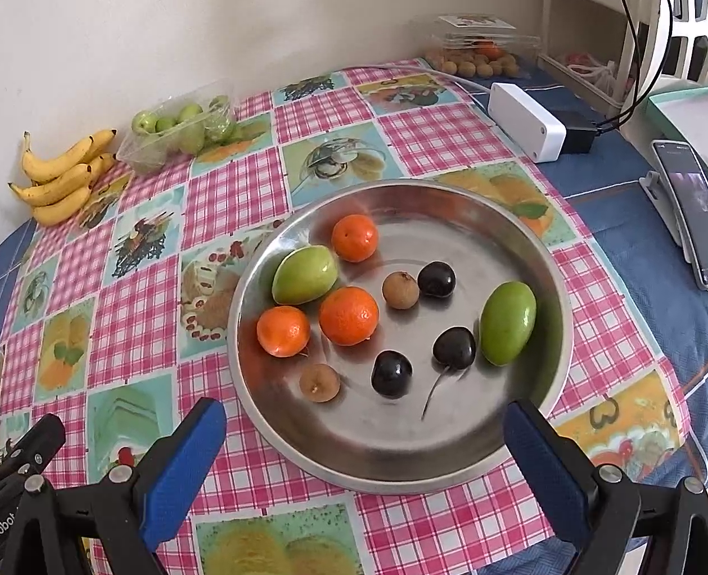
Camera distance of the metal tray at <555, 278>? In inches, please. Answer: 8.1
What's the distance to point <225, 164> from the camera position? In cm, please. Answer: 39.0
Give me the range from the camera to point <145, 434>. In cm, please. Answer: 22.5
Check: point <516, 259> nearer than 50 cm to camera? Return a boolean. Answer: true
